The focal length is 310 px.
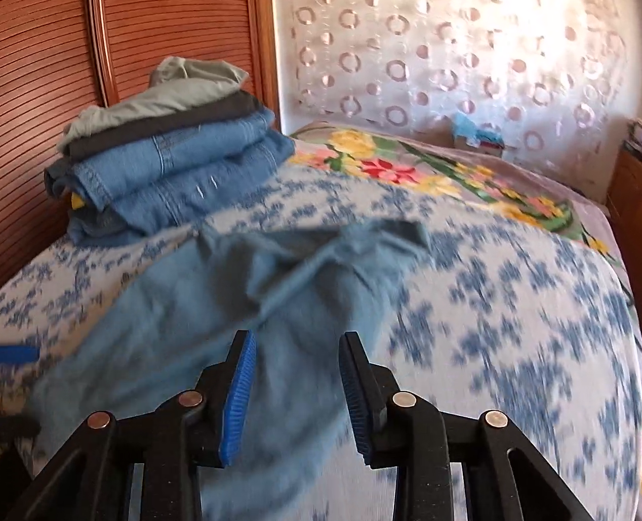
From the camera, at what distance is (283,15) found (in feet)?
5.615

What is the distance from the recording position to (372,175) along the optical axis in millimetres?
1034

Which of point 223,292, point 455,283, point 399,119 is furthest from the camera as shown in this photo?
point 399,119

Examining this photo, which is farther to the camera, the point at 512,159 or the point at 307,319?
the point at 512,159

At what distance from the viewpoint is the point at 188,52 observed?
80.8cm

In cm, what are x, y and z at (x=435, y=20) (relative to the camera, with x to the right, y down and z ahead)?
(72.2, -142.9, 137.1)

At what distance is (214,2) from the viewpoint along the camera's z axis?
2.600 feet

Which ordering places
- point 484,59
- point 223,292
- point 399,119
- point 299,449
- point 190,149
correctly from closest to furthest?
point 299,449, point 223,292, point 190,149, point 484,59, point 399,119

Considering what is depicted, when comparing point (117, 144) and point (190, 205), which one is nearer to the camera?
point (117, 144)

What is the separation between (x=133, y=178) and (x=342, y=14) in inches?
80.31

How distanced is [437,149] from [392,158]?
0.233 m

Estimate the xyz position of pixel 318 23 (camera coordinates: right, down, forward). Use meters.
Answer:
(0.016, -1.602, 1.667)

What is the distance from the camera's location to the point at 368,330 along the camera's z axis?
0.199 meters

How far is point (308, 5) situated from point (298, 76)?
561 millimetres

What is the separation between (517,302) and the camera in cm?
23.5

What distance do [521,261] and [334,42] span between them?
205.5 centimetres

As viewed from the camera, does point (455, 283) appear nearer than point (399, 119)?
Yes

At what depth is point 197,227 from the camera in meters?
0.325

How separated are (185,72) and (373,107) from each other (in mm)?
1854

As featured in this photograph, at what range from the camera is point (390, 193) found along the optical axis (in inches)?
14.70

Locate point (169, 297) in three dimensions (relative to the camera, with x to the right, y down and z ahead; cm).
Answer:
(-11.2, 2.8, 21.3)

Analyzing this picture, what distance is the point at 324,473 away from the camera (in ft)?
0.470

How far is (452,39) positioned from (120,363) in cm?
208.7
